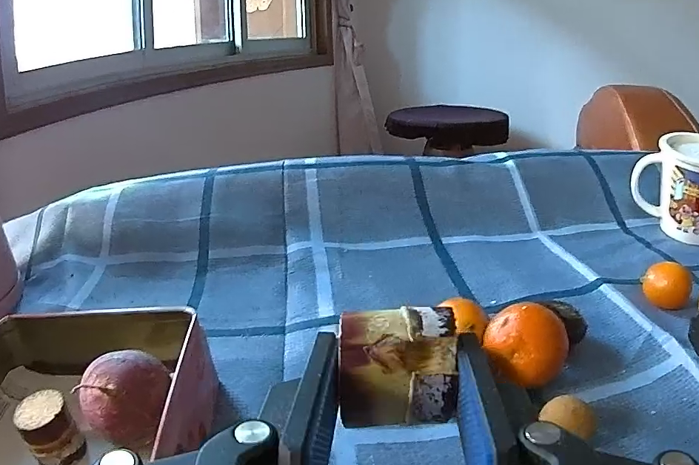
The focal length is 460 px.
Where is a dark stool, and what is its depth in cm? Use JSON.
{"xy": [451, 131], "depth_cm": 212.0}
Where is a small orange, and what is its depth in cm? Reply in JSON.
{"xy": [525, 341], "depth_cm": 22.4}
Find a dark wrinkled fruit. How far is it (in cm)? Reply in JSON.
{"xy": [578, 321], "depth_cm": 25.8}
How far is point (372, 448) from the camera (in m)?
0.198
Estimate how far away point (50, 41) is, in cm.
95.5
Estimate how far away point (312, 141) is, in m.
2.317
